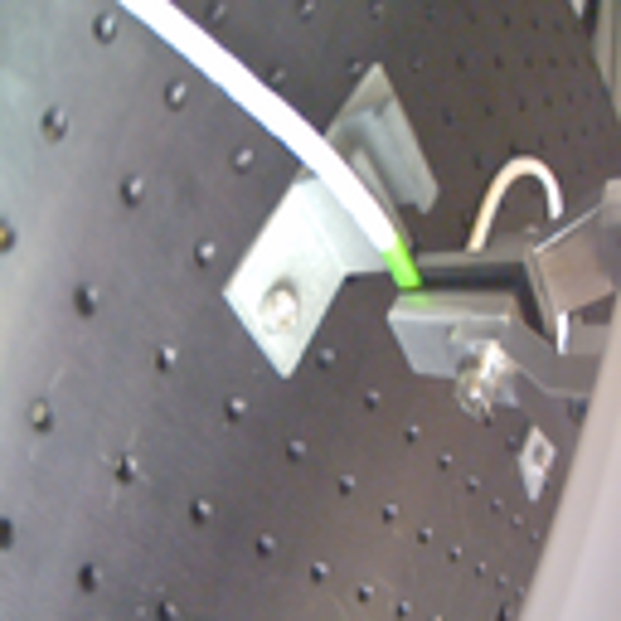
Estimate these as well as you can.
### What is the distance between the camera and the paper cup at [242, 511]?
I can't see the paper cup here.

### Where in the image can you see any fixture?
[327, 220]

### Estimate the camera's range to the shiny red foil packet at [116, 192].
I don't see any shiny red foil packet in this image.

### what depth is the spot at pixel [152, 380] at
13.0 cm.

